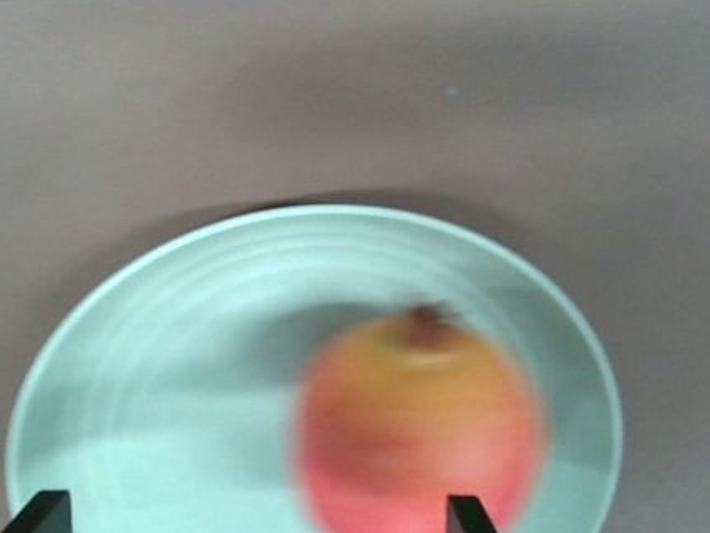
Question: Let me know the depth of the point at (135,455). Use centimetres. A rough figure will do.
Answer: Maybe 24 centimetres.

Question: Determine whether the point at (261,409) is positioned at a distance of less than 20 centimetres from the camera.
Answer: No.

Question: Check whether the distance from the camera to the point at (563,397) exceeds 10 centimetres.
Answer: Yes.

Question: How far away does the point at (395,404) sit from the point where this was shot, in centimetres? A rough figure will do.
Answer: I'd say 19 centimetres.

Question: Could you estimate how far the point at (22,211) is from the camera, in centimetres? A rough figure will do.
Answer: 21 centimetres, roughly.

